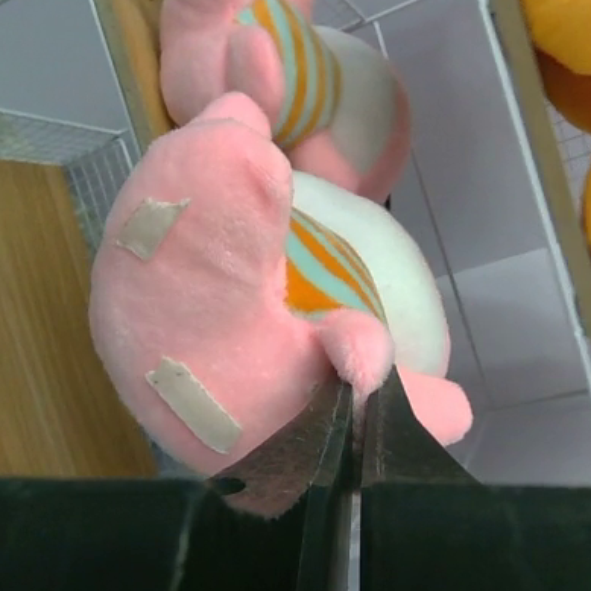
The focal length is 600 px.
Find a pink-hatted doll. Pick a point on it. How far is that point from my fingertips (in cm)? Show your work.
Where the fingertips would meet: pixel (364, 376), depth ≈ 14.9 cm
Pink-hatted doll: pixel (237, 31), depth ≈ 25.8 cm
Ahead = object depth - fingertip depth = 25.8 - 14.9 = 10.9 cm
Right of the fingertips ≈ -5.9 cm
Down from the fingertips ≈ -13.6 cm
Total distance = √(ahead² + right² + down²) = √(10.9² + (-5.9)² + (-13.6)²) = 18.4 cm
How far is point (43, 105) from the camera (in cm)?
49.4
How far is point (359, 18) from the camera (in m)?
0.431
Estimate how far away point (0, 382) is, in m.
0.420
